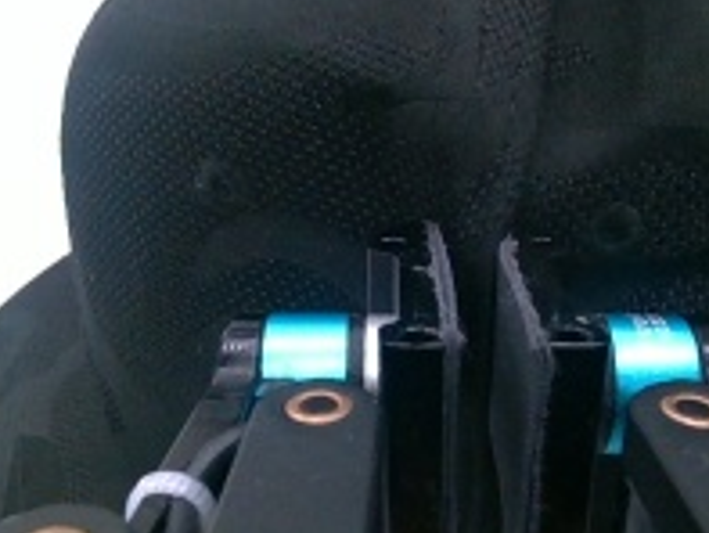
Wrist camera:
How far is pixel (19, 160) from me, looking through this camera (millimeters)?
~321 mm
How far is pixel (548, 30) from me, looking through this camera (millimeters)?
~109 mm
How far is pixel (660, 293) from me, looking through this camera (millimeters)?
~95 mm
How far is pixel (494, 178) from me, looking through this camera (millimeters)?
~96 mm
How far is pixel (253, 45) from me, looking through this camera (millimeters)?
~113 mm
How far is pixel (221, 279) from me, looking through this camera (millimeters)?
~109 mm
